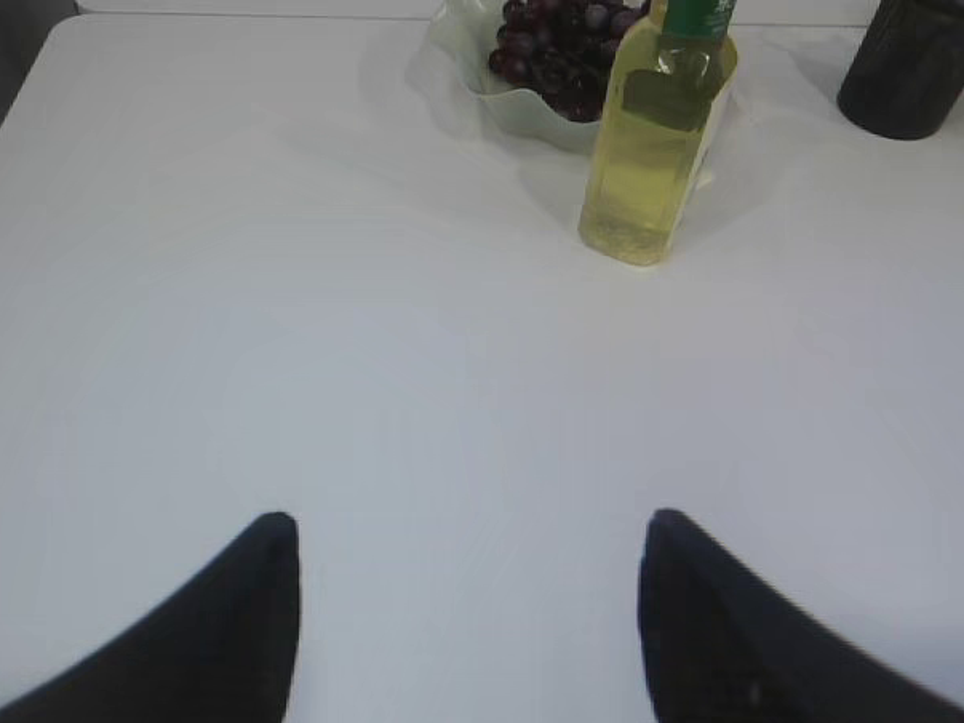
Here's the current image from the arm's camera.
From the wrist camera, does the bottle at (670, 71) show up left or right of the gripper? Right, I think.
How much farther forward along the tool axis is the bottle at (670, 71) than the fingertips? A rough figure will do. About 33 centimetres along the axis.
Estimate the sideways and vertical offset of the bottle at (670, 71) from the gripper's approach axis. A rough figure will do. Shift 11 centimetres to the right and 6 centimetres up.
